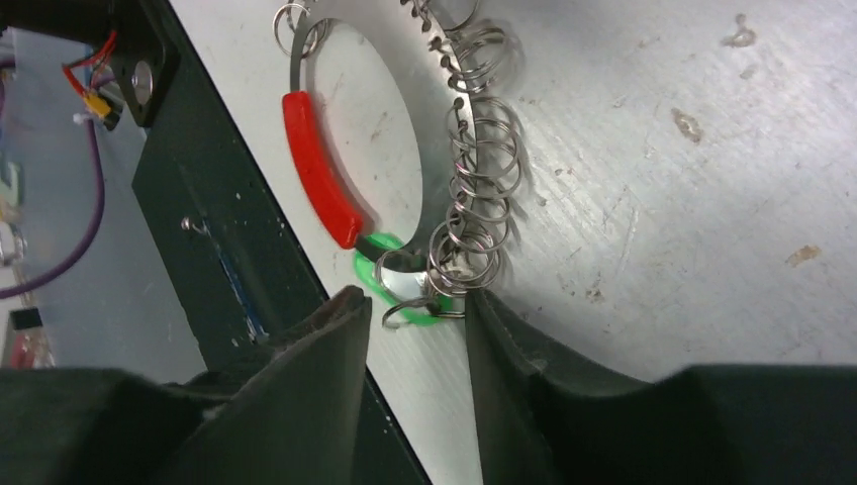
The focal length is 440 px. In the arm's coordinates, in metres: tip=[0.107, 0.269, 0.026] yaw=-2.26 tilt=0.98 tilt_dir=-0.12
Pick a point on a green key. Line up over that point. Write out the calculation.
Green key: pixel (382, 276)
Where the gripper would land: (448, 286)
Error right in the picture ≈ -0.033 m
Error up in the picture ≈ 0.000 m
Picture right, in the arm's axes = (cos(yaw), sin(yaw)) = (cos(-2.26), sin(-2.26)) = (-0.636, -0.772)
Picture up, in the arm's axes = (-sin(yaw), cos(yaw)) = (0.772, -0.636)
Move = error right · picture right + error up · picture up = -0.033 · (-0.636, -0.772) + 0.000 · (0.772, -0.636) = (0.021, 0.025) m
Goal = tip + move = (0.107, 0.269) + (0.021, 0.025) = (0.128, 0.294) m
Length of the move = √(0.021² + 0.025²) = 0.033 m
Lined up before the move (within 0.02 m)? 0.033 ≥ 0.02, so no
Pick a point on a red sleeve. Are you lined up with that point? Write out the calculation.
Red sleeve: pixel (317, 172)
Where the gripper would land: (448, 286)
Error right in the picture ≈ -0.070 m
Error up in the picture ≈ 0.044 m
Picture right, in the arm's axes = (cos(yaw), sin(yaw)) = (cos(-2.26), sin(-2.26)) = (-0.636, -0.772)
Picture up, in the arm's axes = (-sin(yaw), cos(yaw)) = (0.772, -0.636)
Move = error right · picture right + error up · picture up = -0.070 · (-0.636, -0.772) + 0.044 · (0.772, -0.636) = (0.078, 0.026) m
Goal = tip + move = (0.107, 0.269) + (0.078, 0.026) = (0.185, 0.295) m
Length of the move = √(0.078² + 0.026²) = 0.082 m
Lined up (within 0.02 m)? 0.082 ≥ 0.02, so no
